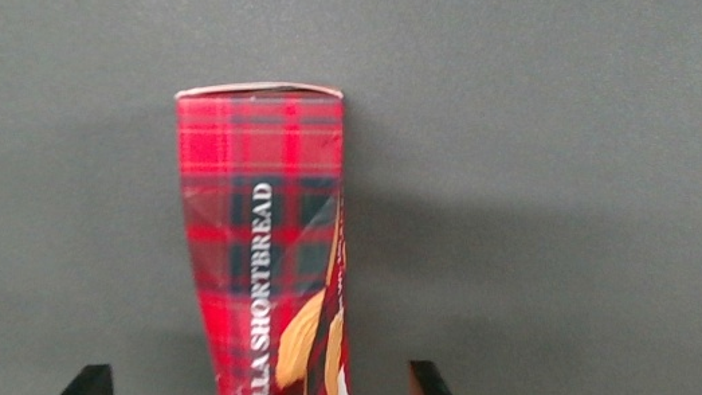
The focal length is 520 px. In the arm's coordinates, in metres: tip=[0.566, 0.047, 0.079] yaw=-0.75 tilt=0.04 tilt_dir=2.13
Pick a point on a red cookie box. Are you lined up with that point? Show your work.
Red cookie box: pixel (265, 315)
Where the gripper would land: (256, 367)
Offset right in the image ≈ 0.006 m
Offset up in the image ≈ 0.029 m
Image right, in the arm's axes = (cos(yaw), sin(yaw)) = (cos(-0.75), sin(-0.75)) = (0.732, -0.682)
Image up, in the arm's axes = (-sin(yaw), cos(yaw)) = (0.682, 0.732)
Move = offset right × image right + offset up × image up = 0.006 × (0.732, -0.682) + 0.029 × (0.682, 0.732) = (0.024, 0.017) m
Goal = tip + move = (0.566, 0.047) + (0.024, 0.017) = (0.590, 0.064) m
Distance to move = √(0.024² + 0.017²) = 0.029 m
Lined up (within 0.02 m)? 0.029 ≥ 0.02, so no
